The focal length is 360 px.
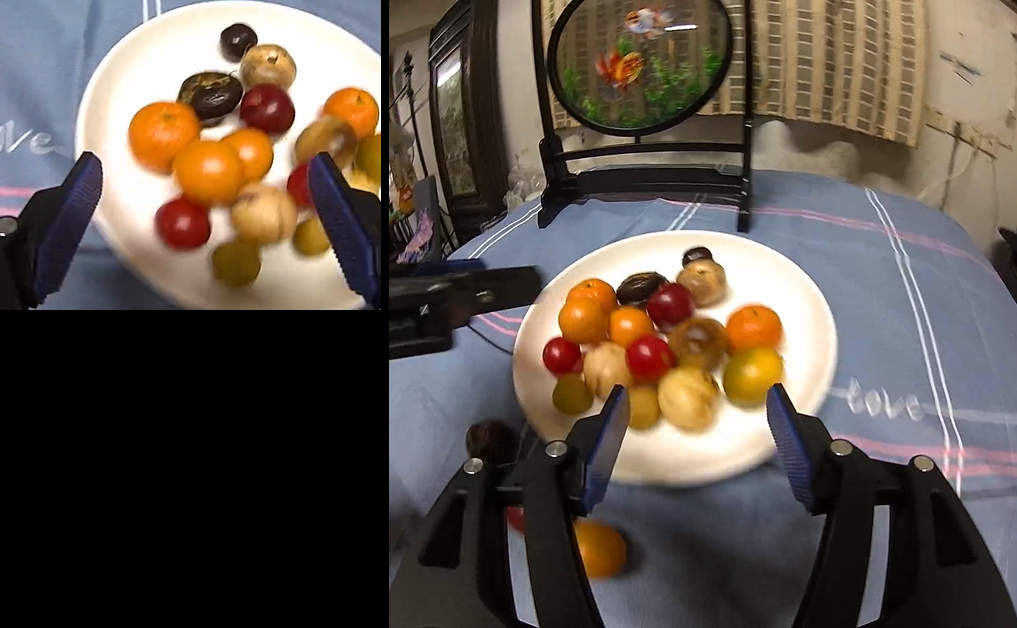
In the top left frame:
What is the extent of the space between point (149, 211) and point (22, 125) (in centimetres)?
10.3

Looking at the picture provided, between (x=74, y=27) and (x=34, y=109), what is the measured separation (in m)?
0.096

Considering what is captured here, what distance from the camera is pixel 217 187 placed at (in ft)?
0.606

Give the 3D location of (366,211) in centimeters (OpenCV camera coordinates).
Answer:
(4.6, 1.8, 8.7)

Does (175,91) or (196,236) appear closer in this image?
(196,236)

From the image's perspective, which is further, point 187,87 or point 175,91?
point 175,91

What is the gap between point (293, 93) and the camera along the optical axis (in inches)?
10.85

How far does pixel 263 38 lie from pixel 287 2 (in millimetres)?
93

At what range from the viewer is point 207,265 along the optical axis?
0.200 metres

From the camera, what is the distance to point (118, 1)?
32.2cm

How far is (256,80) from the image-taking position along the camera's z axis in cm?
25.1

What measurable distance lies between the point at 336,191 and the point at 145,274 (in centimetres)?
11.1

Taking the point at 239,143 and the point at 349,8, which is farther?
the point at 349,8

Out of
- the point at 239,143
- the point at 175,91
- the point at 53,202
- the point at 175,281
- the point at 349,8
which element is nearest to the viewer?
the point at 53,202

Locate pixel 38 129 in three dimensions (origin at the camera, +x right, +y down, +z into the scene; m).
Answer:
(-0.104, -0.013, 0.228)

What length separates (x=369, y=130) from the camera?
0.232 m

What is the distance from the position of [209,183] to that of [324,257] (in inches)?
3.85

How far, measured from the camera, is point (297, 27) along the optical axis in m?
0.286

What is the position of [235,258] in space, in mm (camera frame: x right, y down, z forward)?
(23, 57, 186)

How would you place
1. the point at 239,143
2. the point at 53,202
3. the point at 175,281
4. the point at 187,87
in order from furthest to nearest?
1. the point at 187,87
2. the point at 239,143
3. the point at 175,281
4. the point at 53,202

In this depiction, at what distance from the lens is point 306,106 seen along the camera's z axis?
0.270 meters

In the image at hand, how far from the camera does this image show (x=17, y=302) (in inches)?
2.42

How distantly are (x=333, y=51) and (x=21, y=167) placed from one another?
0.864 ft
